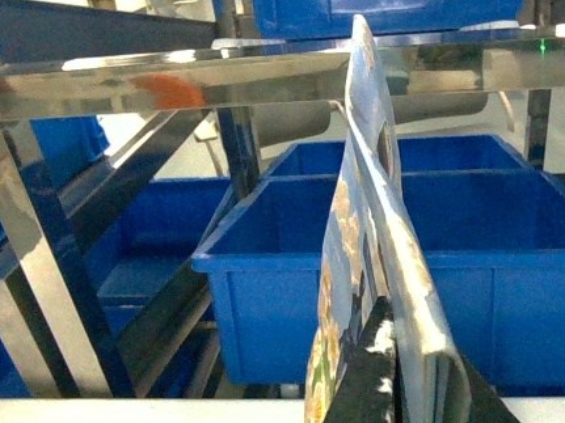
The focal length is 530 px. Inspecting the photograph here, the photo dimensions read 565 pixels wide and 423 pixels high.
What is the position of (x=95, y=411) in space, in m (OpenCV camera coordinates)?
(-0.191, 0.208, 0.579)

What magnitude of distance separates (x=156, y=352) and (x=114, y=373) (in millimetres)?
150

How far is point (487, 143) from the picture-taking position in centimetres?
107.2

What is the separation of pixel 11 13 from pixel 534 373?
64.9 centimetres

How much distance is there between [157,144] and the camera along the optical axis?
87.9 cm

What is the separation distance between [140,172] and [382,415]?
792 mm

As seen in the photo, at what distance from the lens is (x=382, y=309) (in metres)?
0.087

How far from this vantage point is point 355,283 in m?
0.140

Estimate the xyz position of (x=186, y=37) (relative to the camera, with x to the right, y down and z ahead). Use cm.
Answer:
(-16.4, -30.4, 94.0)

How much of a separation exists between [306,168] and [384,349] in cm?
112.6

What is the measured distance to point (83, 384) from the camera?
0.610 metres

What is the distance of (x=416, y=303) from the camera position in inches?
2.98

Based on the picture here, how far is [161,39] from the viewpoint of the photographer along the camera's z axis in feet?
2.747

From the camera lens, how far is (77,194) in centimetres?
71.2

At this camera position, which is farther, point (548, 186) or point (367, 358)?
point (548, 186)

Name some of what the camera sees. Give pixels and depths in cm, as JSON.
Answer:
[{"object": "gift bag", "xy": [412, 278], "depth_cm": 7.9}]

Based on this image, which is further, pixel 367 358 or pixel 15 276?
pixel 15 276

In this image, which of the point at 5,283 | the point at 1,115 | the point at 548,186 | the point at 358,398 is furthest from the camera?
the point at 548,186
